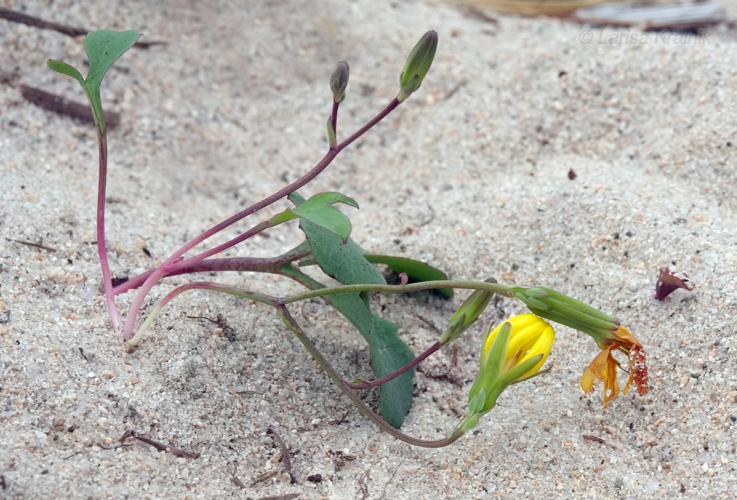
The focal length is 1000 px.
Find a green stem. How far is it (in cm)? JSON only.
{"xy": [400, 289], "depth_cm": 12.4}
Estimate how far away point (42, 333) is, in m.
0.13
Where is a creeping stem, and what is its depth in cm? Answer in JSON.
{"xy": [229, 222], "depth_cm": 13.3}
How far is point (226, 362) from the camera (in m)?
0.14
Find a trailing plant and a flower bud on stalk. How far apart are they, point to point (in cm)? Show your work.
Trailing plant: pixel (362, 277), depth ~ 13.3 cm
Flower bud on stalk: pixel (598, 333), depth ~ 12.3 cm
Difference across the image ~ 3.0 cm
Depth difference = 13.3 - 12.3 = 1.0 cm
Total distance = sqrt(difference across the image**2 + depth difference**2) = sqrt(3.0**2 + 1.0**2) = 3.2 cm
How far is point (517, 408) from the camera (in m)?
0.14
